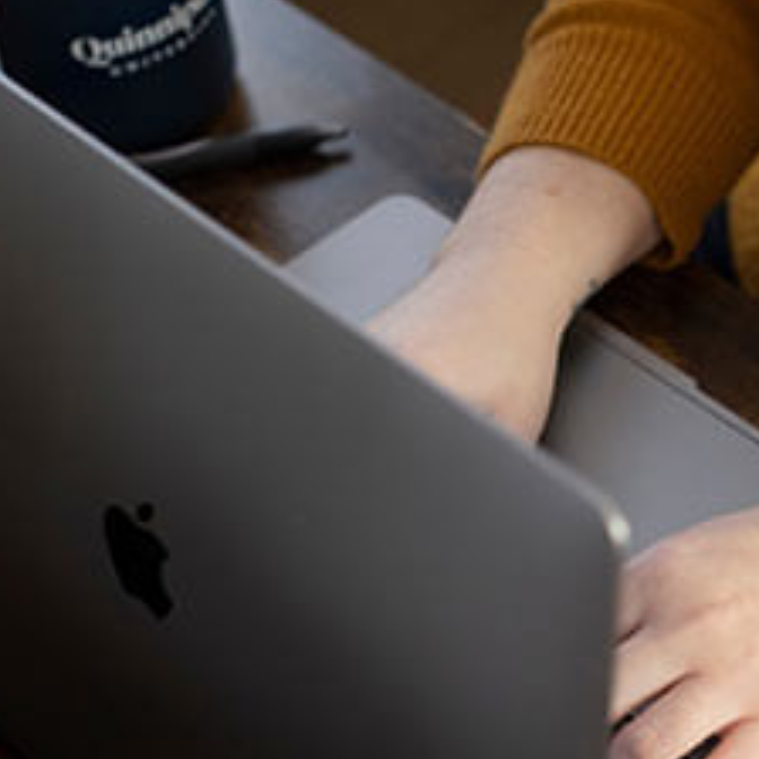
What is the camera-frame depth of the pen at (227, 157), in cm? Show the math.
Edges: (140, 168), (348, 133)
Real span parallel to the image plane ≈ 10.4 cm
Span in pixels = √((348 − 140)² + (168 − 133)²) = 211 px
Focal length ≈ 2080 px
Distance from the camera = focal length × real span / span in pixels = 2080 × 10.4 / 211 = 102.5 cm
